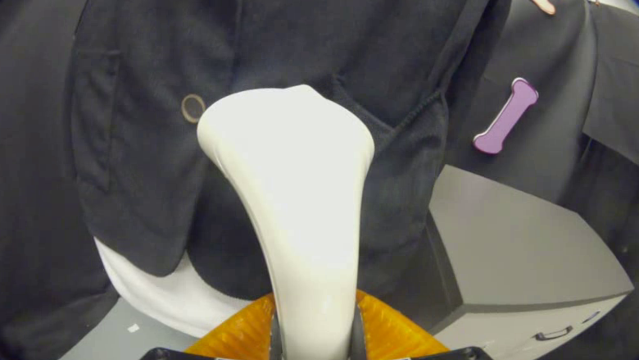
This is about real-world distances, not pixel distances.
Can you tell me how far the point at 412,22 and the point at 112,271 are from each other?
17.97 inches

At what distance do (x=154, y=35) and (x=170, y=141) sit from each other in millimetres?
101

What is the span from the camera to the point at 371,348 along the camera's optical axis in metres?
0.08

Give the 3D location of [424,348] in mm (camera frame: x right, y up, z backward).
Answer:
(40, -71, -76)

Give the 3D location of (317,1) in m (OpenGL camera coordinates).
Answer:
(-0.002, 0.149, -0.153)

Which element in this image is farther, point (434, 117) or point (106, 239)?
point (106, 239)

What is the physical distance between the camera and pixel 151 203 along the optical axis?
207 mm

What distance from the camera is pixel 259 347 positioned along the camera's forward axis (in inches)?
3.17

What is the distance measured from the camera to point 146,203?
0.21 metres

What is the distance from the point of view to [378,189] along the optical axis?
20.4cm

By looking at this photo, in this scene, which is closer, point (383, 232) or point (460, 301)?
point (460, 301)

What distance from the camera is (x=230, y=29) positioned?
0.15m

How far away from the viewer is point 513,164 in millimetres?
755

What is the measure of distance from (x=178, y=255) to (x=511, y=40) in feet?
3.02

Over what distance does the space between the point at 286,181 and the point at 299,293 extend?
2.32 inches

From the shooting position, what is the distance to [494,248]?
0.23 meters

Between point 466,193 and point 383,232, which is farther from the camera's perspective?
point 466,193
